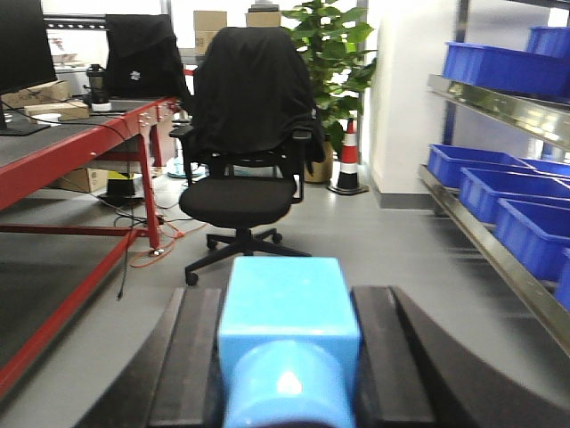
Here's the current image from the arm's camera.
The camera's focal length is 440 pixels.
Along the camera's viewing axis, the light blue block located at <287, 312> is 0.09 meters out.
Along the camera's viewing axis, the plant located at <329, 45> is 2.88 meters out.
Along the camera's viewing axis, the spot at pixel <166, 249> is 2.37 meters out.
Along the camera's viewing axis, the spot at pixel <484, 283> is 2.06 meters out.
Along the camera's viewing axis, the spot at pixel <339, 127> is 3.09 meters out.
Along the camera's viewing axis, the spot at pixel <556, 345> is 1.67 meters out.
